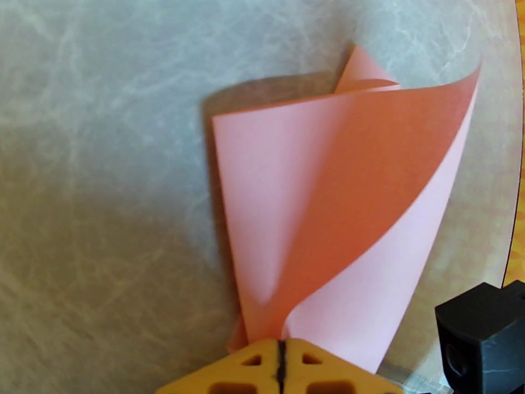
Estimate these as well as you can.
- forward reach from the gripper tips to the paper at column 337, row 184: 2cm
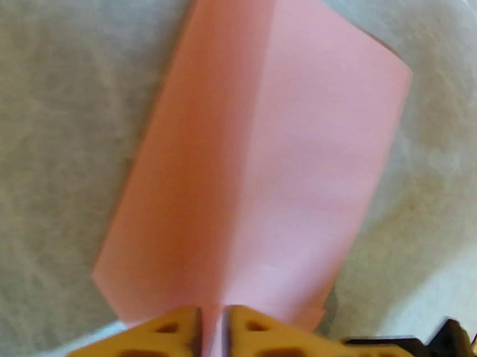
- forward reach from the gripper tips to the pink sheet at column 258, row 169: 3cm
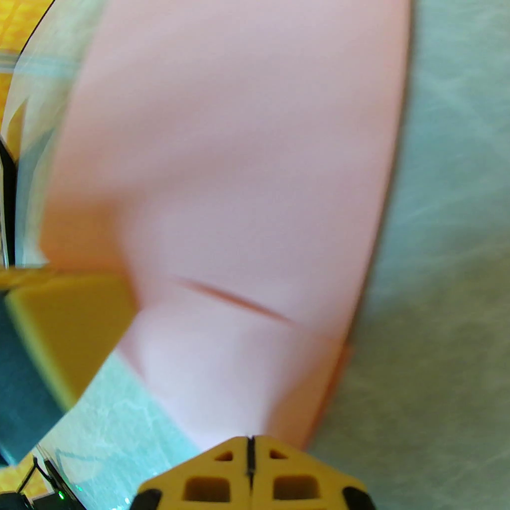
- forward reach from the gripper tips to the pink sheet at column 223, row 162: 4cm
